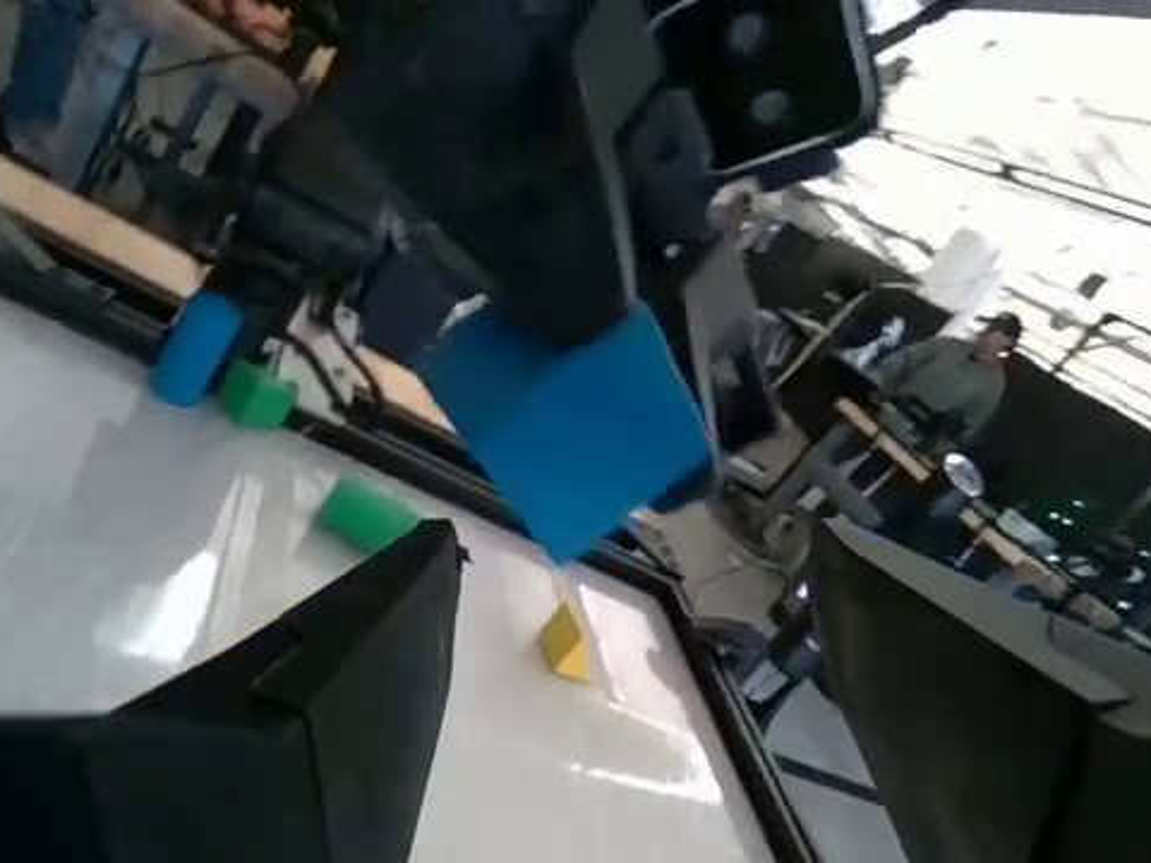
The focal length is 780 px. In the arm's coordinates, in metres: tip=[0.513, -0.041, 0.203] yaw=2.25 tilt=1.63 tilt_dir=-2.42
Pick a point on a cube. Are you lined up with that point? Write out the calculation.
Cube: pixel (571, 451)
Going straight down, the gripper lands: below the picture
Gap right in the picture ≈ -0.011 m
Gap up in the picture ≈ 0.019 m
Picture right, in the arm's axes = (cos(yaw), sin(yaw)) = (cos(2.25), sin(2.25)) = (-0.628, 0.778)
Picture up, in the arm's axes = (-sin(yaw), cos(yaw)) = (-0.778, -0.628)
Move = gap right * picture right + gap up * picture up = -0.011 * (-0.628, 0.778) + 0.019 * (-0.778, -0.628) = (-0.008, -0.020) m
New position = tip + move = (0.513, -0.041) + (-0.008, -0.020) = (0.505, -0.061) m
Length of the move = sqrt((-0.008)^2 + (-0.020)^2) = 0.022 m
Lined up (within 0.02 m)? 0.022 >= 0.02, so no
